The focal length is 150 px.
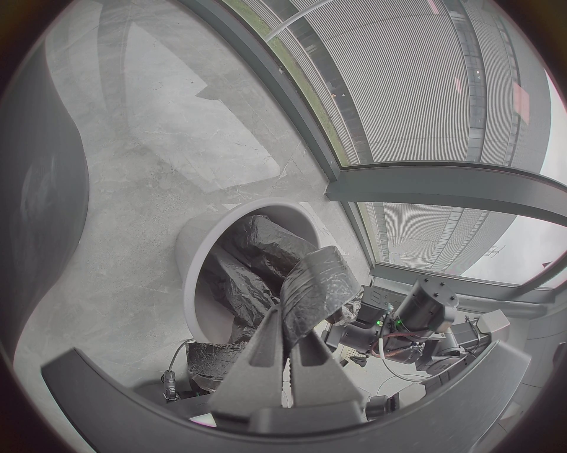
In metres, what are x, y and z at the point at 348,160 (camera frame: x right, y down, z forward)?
(0.306, -0.314, 0.657)

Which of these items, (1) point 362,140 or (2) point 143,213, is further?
(1) point 362,140

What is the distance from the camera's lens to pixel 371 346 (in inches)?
5.50

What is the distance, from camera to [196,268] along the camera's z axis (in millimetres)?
117

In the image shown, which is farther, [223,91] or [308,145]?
[308,145]

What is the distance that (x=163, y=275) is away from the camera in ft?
0.889

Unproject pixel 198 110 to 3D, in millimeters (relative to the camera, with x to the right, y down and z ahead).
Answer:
(-206, -281, 284)

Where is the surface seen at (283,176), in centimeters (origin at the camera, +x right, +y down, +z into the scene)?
(-0.4, -17.1, 50.3)

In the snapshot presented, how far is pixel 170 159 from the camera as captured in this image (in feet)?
0.859

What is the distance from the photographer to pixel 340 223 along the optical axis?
2.835ft

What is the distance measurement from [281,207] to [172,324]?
38.9cm

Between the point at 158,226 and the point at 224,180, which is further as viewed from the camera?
the point at 224,180

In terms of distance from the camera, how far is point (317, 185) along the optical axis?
2.148ft

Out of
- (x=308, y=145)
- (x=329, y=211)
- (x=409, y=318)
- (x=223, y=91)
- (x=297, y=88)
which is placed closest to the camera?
(x=409, y=318)

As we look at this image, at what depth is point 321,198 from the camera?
0.688 metres

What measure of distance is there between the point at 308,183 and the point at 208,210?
41.0 cm

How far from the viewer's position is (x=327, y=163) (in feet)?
2.049

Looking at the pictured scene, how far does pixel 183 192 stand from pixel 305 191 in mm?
436

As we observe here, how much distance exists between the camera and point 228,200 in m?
0.374

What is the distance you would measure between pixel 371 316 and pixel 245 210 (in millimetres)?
178

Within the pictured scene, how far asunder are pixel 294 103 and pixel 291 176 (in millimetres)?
265

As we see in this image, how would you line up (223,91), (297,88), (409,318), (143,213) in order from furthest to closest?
(297,88) → (223,91) → (143,213) → (409,318)

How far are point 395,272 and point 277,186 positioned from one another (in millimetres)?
1783
